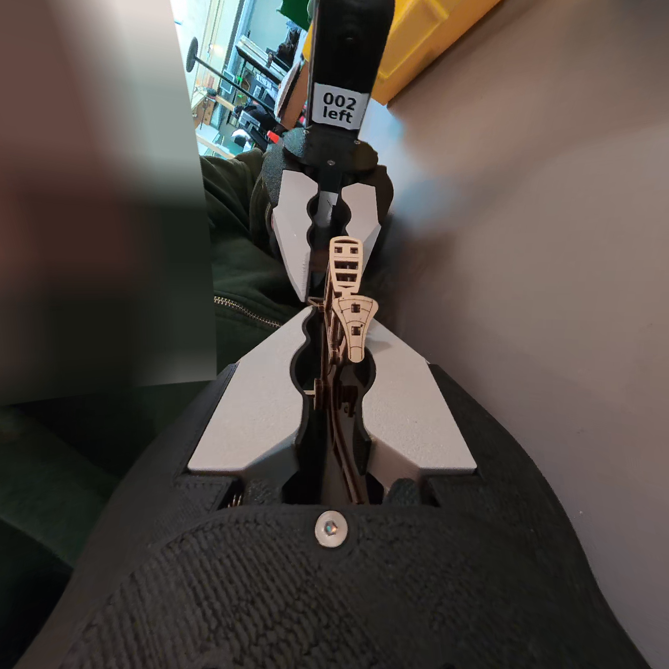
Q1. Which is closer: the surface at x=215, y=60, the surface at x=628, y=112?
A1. the surface at x=628, y=112

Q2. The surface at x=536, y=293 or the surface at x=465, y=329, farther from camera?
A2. the surface at x=465, y=329

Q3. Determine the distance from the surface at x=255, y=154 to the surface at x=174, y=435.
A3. 43.7 centimeters

